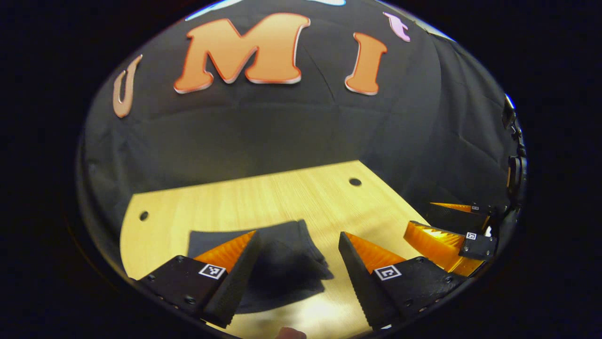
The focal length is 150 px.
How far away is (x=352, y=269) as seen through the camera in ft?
0.310

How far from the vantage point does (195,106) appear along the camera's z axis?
0.250 metres

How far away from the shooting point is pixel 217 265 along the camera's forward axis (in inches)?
2.86

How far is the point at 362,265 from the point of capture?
0.079 meters

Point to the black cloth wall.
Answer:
(281, 132)

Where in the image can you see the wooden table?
(263, 197)

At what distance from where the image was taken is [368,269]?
7.3 centimetres

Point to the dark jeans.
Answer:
[281, 263]

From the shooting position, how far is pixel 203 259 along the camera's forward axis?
7.5cm
